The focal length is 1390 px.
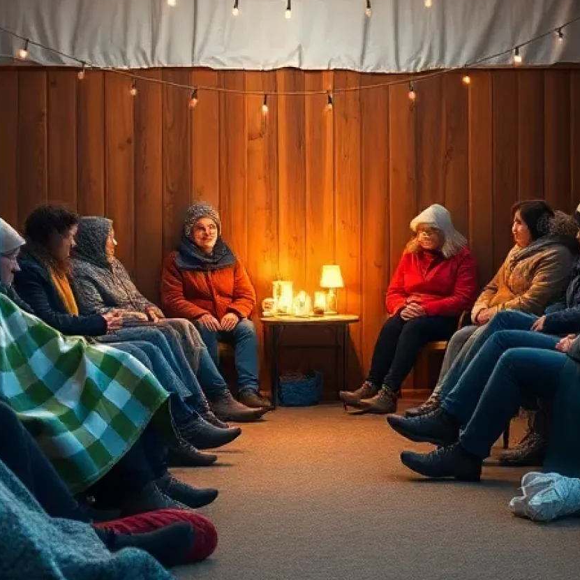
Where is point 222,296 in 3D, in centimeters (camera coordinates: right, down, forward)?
(-40, 4, 821)

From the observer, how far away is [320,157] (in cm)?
860

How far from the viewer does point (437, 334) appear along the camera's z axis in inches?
316

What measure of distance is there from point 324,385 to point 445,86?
202cm

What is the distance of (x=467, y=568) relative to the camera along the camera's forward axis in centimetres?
417

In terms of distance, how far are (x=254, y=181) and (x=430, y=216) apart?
3.85 ft

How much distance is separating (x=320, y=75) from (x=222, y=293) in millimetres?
1525

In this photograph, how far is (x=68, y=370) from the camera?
483 centimetres

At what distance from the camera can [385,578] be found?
4047 mm

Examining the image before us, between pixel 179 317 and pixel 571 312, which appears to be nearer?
pixel 571 312

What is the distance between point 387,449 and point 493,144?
278cm

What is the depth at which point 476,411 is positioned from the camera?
5466mm

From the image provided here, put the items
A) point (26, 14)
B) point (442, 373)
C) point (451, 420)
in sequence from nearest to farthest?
point (451, 420) → point (442, 373) → point (26, 14)

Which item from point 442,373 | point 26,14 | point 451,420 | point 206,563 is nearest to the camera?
point 206,563

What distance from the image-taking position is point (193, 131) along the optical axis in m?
8.55

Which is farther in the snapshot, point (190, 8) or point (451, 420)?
point (190, 8)

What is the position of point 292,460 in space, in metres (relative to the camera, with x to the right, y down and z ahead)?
(0.01, 0.76, 6.26)

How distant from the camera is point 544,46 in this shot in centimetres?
855

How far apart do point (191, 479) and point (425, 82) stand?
3.72 meters

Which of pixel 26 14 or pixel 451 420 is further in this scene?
pixel 26 14

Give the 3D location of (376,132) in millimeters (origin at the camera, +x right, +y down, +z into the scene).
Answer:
(540, -981, 8614)

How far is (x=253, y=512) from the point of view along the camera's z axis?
5.04 meters

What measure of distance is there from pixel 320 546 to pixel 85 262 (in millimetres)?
3394
